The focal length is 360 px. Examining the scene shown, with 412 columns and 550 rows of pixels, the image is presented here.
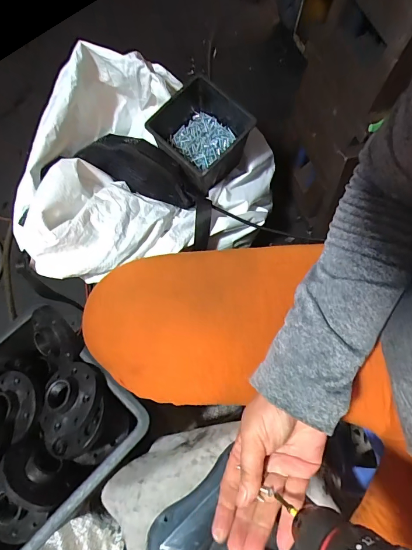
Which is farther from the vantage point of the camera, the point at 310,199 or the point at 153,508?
the point at 310,199

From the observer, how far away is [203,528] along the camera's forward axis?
40.6cm

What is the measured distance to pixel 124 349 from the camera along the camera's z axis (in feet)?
1.129

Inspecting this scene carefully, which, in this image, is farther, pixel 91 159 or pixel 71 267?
pixel 91 159

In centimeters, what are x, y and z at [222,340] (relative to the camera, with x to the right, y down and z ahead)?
(1.6, 6.3, 34.5)

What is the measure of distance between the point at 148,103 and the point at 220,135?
0.142 meters

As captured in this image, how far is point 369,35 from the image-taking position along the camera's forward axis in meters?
0.587

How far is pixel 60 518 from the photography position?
0.429 metres

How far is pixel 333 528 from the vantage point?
22.2cm

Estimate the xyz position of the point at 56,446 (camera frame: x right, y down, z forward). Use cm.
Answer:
(-19.1, 22.0, 45.5)

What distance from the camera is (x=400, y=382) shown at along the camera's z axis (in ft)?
1.073

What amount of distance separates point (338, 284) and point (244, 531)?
8.76 inches

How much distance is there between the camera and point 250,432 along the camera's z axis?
30.9cm

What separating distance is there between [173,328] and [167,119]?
41.4 cm

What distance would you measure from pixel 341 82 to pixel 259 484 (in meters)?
0.729

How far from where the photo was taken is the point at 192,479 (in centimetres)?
42.9

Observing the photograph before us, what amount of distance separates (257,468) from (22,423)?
0.344 metres

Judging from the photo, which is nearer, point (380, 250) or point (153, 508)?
point (380, 250)

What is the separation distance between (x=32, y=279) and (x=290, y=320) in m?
0.392

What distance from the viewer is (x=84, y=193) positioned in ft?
1.784

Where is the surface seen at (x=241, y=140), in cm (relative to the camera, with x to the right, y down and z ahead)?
(5.5, -20.8, 54.9)

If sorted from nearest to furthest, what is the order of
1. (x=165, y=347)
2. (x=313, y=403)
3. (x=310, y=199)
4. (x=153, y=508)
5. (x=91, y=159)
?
(x=313, y=403) → (x=165, y=347) → (x=153, y=508) → (x=91, y=159) → (x=310, y=199)

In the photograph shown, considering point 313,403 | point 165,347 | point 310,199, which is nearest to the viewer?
point 313,403
